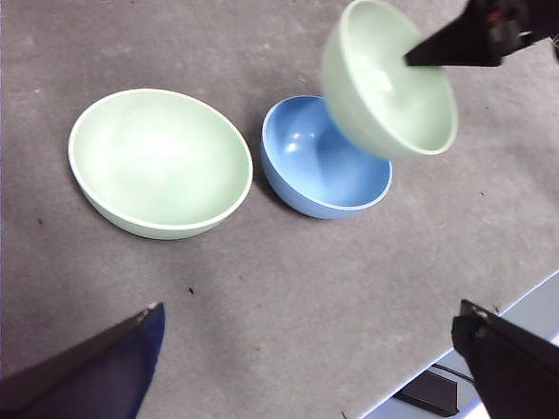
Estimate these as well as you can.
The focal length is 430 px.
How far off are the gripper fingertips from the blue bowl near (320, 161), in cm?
35.3
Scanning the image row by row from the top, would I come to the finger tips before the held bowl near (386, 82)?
no
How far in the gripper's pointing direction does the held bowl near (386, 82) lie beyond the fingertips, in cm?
33.6
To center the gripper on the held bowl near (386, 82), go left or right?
right
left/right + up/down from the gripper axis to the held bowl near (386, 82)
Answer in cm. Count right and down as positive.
(7.3, -5.8)
